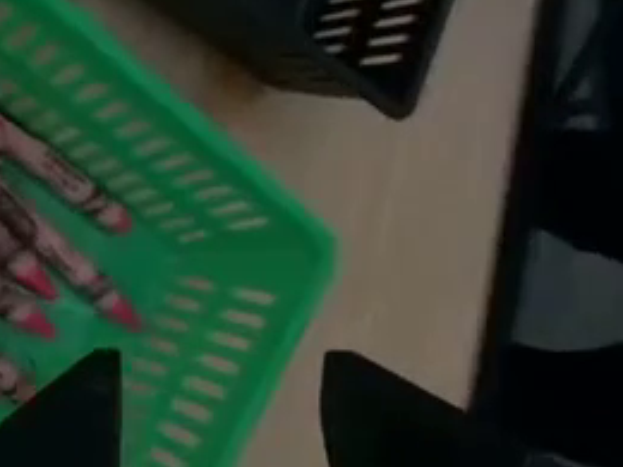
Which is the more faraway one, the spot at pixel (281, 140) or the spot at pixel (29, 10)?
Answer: spot at pixel (281, 140)
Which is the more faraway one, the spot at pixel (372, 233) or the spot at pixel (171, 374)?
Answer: spot at pixel (372, 233)
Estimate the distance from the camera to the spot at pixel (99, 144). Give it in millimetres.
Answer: 202
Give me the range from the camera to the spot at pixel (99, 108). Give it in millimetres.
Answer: 187
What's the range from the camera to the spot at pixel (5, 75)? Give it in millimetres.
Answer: 187
